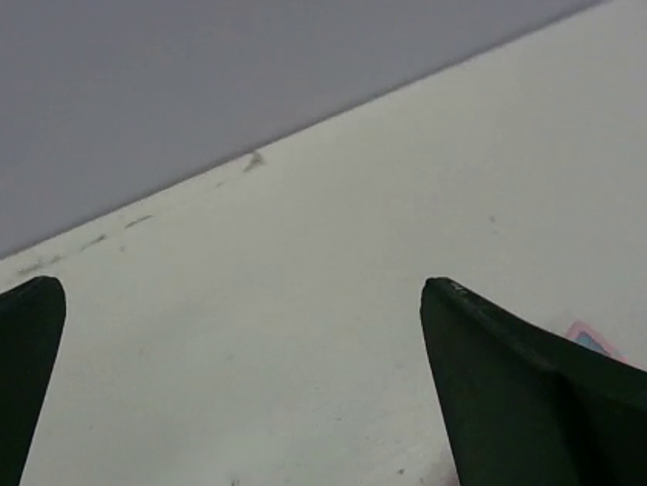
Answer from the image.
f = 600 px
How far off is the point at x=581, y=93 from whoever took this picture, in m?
0.422
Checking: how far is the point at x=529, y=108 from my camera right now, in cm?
41.3
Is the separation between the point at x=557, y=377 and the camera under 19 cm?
Yes
